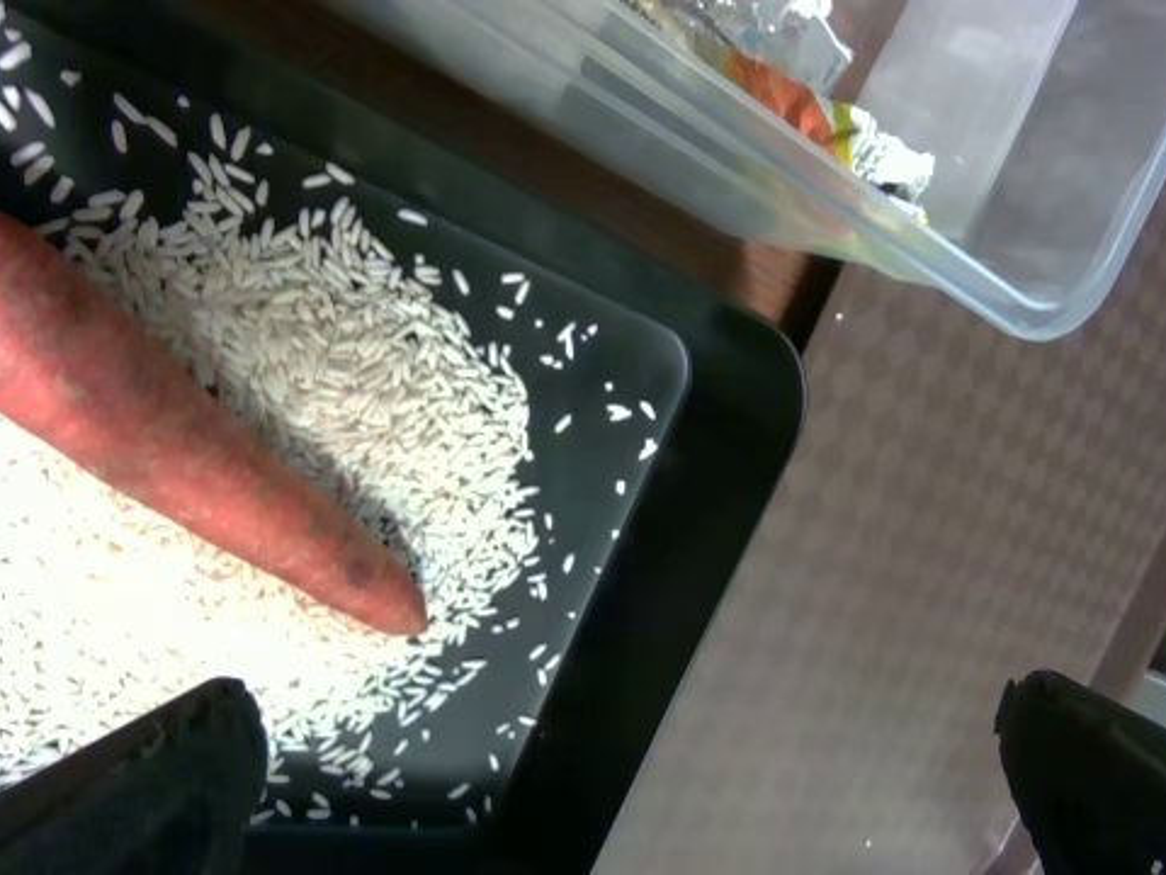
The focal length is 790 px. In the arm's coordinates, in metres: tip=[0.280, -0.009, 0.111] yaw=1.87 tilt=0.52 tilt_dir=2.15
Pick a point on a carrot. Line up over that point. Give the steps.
Carrot: at (132, 416)
Where the gripper would land: (389, 445)
Offset right in the image: about -0.050 m
Offset up in the image: about 0.021 m
Image right, in the arm's axes = (cos(yaw), sin(yaw)) = (cos(1.87), sin(1.87)) = (-0.295, 0.956)
Image up, in the arm's axes = (-sin(yaw), cos(yaw)) = (-0.956, -0.295)
Move = offset right * image right + offset up * image up = -0.050 * (-0.295, 0.956) + 0.021 * (-0.956, -0.295) = (-0.005, -0.054) m
New position = tip + move = (0.280, -0.009) + (-0.005, -0.054) = (0.275, -0.063) m
Length of the move = sqrt((-0.005)^2 + (-0.054)^2) = 0.054 m
Already lined up (within 0.02 m)? 0.054 >= 0.02, so no
